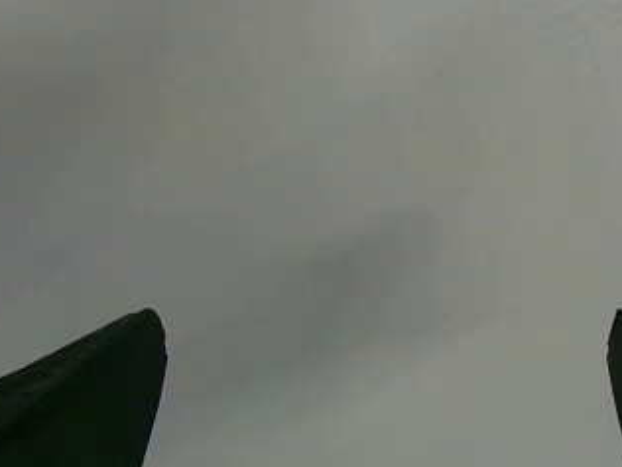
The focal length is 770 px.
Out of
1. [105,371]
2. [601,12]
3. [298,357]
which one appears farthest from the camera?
[298,357]

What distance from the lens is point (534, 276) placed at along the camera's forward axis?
250 mm

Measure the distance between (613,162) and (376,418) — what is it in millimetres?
124

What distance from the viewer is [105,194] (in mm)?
252

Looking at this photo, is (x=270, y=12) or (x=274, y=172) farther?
(x=274, y=172)

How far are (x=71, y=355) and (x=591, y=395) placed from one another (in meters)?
0.202

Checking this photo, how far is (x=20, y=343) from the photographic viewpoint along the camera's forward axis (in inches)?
11.01

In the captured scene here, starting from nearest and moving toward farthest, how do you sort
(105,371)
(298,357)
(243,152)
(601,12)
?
(105,371), (601,12), (243,152), (298,357)

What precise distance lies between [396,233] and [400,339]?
0.132 feet

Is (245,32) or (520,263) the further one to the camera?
(520,263)

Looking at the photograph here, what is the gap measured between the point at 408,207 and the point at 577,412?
10.2 centimetres

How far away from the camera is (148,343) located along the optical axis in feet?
0.487

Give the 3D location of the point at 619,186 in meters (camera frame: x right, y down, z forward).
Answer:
(0.097, -0.015, 0.234)

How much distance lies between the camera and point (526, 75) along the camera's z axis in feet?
0.732

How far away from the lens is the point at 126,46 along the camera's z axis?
23.2 cm

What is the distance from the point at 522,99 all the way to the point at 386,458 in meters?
0.143

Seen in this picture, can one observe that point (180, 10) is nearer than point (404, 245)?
Yes

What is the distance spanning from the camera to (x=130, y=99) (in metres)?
0.239

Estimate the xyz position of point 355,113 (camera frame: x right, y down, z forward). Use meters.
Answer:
(0.014, -0.036, 0.234)

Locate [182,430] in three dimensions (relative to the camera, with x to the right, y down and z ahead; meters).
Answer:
(-0.046, 0.072, 0.290)

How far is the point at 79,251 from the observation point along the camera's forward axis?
0.262 meters

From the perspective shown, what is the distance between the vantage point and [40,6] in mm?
230

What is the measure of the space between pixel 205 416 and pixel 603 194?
16.0cm
